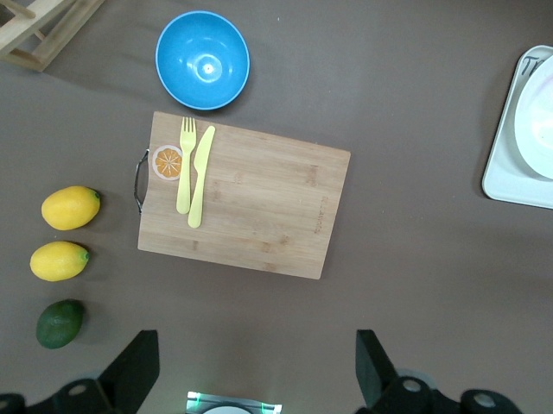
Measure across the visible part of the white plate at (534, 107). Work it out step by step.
True size ≈ 16.6 cm
Opposite edges: (533, 73), (533, 169)
Size in pixels = 169 − 73 = 96 px
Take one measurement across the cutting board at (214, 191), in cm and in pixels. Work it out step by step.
True size ≈ 32.5 cm
Opposite edges: (148, 180), (335, 213)
Size in pixels = √((335 − 148)² + (213 − 180)²) = 190 px
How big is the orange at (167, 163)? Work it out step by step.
True size ≈ 5.7 cm
Opposite edges: (167, 145), (167, 179)
Size in pixels = 179 − 145 = 34 px
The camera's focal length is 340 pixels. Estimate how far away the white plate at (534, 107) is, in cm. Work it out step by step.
Distance = focal length × true size ÷ size in pixels = 340 × 16.6 ÷ 96 = 58.8 cm
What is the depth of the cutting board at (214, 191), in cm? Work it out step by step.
Distance = focal length × true size ÷ size in pixels = 340 × 32.5 ÷ 190 = 58.2 cm
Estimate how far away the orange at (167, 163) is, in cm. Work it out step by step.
Distance = focal length × true size ÷ size in pixels = 340 × 5.7 ÷ 34 = 57.0 cm
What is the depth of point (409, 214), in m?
0.616
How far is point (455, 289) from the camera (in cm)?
65.6
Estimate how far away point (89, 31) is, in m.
0.511
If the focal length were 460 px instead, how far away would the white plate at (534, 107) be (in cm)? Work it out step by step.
Distance = focal length × true size ÷ size in pixels = 460 × 16.6 ÷ 96 = 79.5 cm
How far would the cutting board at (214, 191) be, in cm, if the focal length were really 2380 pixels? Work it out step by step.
Distance = focal length × true size ÷ size in pixels = 2380 × 32.5 ÷ 190 = 407.1 cm
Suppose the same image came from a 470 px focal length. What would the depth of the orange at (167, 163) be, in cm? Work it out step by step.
Distance = focal length × true size ÷ size in pixels = 470 × 5.7 ÷ 34 = 78.8 cm
